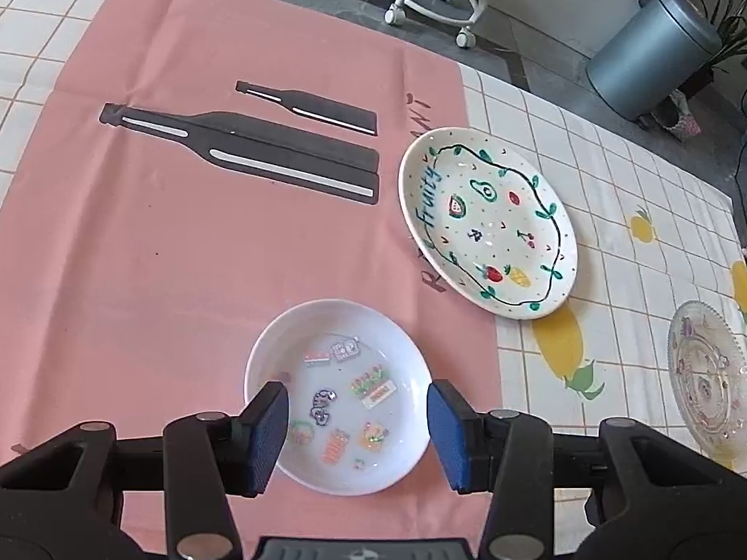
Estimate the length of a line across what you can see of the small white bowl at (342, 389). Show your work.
Real size ~ 9.6 cm
Edge pixels: (300, 305), (386, 488)
Size in pixels = sqrt((386 - 300)**2 + (488 - 305)**2) = 202 px
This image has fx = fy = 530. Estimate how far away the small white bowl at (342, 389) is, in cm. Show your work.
Distance = focal length * real size / size in pixels = 530 * 9.6 / 202 = 25.2 cm
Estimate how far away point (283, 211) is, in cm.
28.7
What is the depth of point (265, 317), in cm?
25.6
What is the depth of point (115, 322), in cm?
22.3
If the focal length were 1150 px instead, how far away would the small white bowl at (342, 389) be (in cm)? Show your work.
Distance = focal length * real size / size in pixels = 1150 * 9.6 / 202 = 54.7 cm
